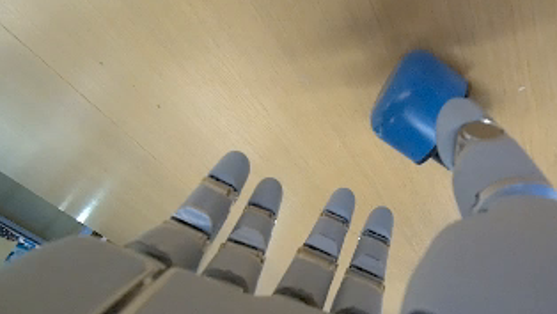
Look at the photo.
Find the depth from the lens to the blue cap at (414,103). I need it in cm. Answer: It's about 16.8 cm away.
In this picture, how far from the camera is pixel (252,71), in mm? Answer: Around 273 mm.
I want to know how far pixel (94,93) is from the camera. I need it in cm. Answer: It's roughly 44.5 cm from the lens.
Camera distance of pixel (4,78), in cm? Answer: 54.6 cm, roughly.
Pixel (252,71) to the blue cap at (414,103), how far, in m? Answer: Close to 0.132 m.
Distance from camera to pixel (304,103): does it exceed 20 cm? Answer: yes
